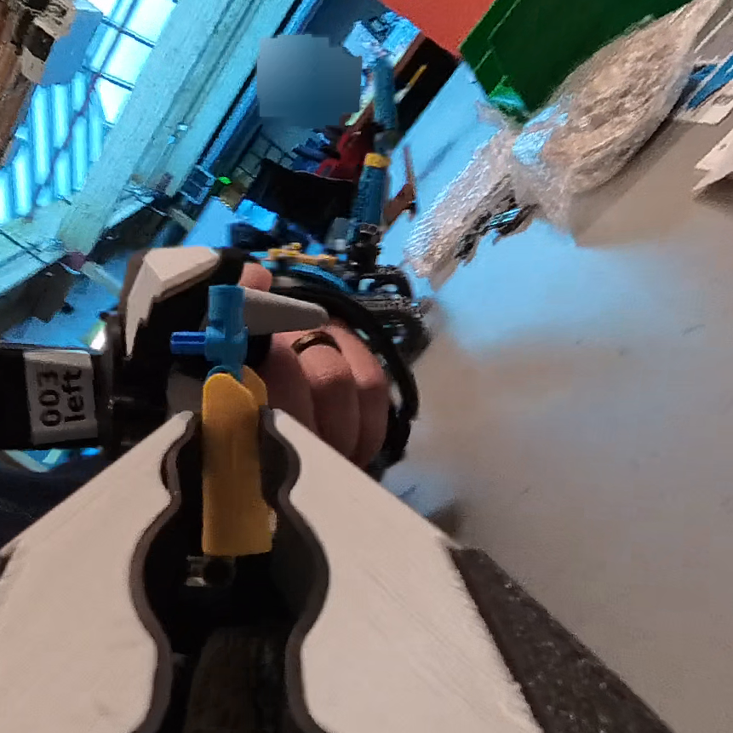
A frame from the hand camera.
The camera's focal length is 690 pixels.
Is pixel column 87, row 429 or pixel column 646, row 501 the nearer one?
pixel column 646, row 501

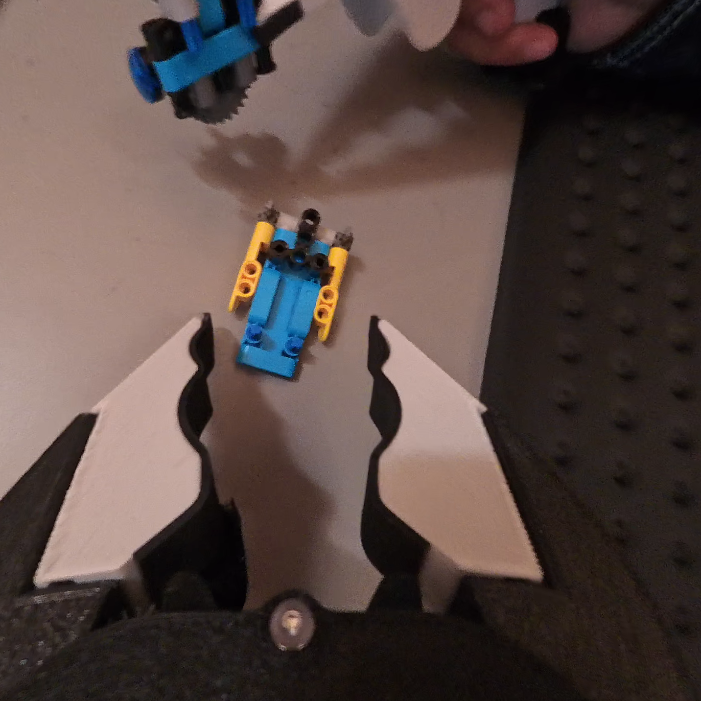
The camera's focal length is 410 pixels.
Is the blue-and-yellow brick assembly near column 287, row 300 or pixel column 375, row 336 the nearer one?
pixel column 375, row 336

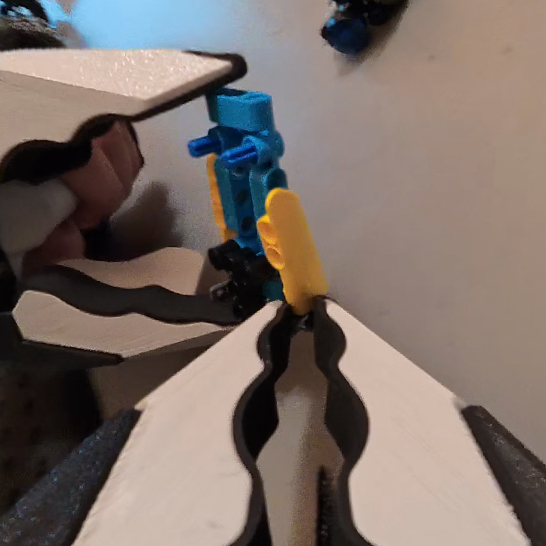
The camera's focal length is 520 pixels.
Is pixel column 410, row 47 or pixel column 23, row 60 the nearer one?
pixel column 23, row 60

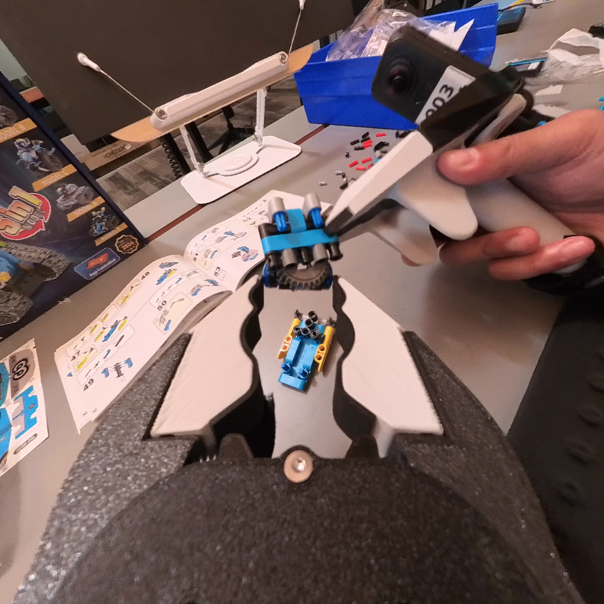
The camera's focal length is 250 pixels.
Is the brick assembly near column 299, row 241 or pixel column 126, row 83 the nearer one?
brick assembly near column 299, row 241

